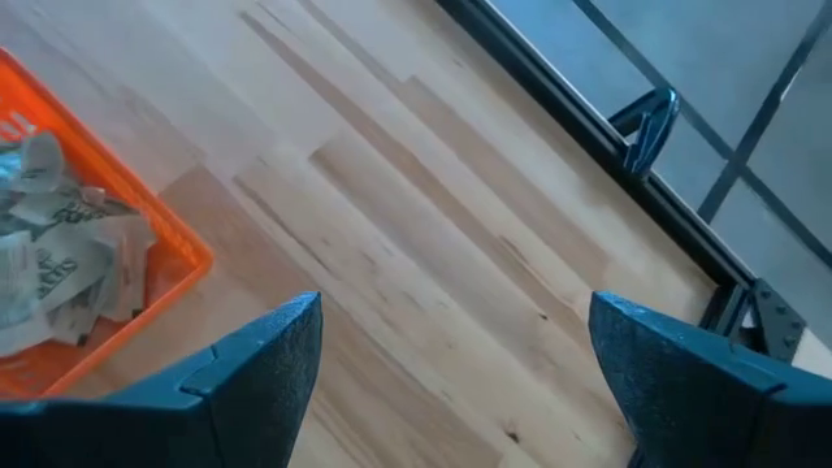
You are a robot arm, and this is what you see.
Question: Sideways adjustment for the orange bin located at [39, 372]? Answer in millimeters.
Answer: 217 mm left.

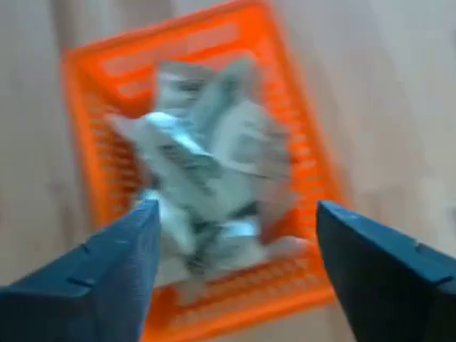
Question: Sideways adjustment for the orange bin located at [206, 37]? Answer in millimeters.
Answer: 13 mm left.

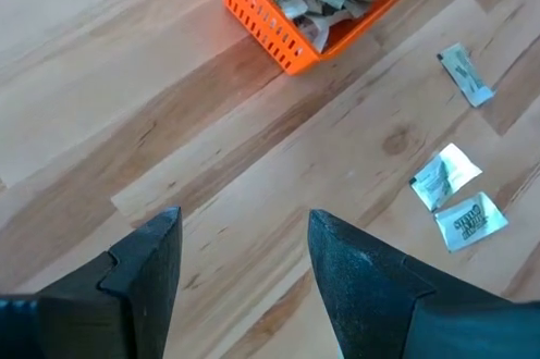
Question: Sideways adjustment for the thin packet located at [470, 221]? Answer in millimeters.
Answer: 211 mm right.

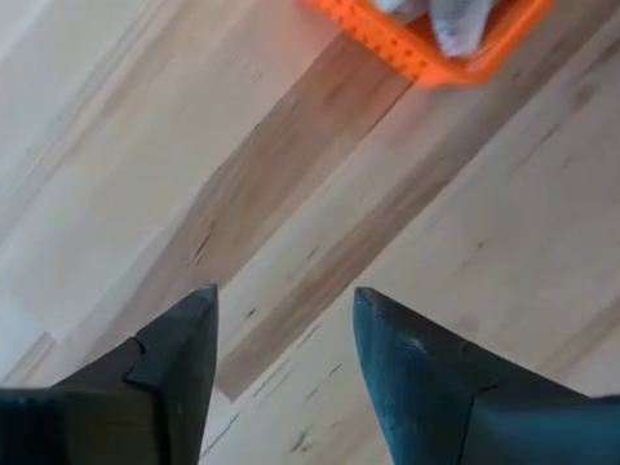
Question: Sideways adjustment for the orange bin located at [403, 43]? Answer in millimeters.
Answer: 44 mm right.

